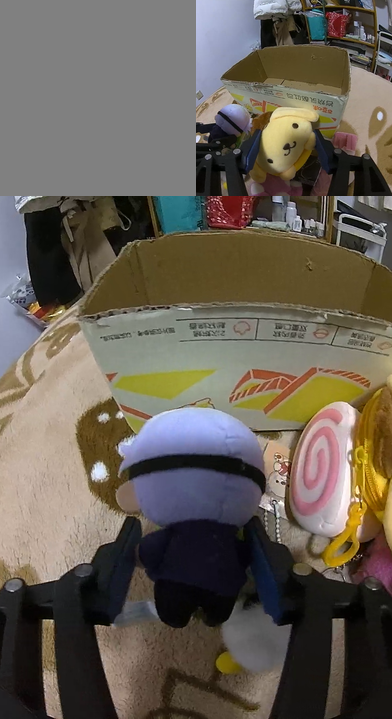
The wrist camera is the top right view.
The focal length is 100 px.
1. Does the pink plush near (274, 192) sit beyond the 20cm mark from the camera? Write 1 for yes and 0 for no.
0
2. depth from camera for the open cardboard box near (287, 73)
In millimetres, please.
284mm
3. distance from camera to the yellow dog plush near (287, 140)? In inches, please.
3.9in
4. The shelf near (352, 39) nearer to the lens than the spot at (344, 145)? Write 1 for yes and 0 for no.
0
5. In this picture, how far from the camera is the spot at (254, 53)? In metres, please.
0.258m
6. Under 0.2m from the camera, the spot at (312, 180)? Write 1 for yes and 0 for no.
1
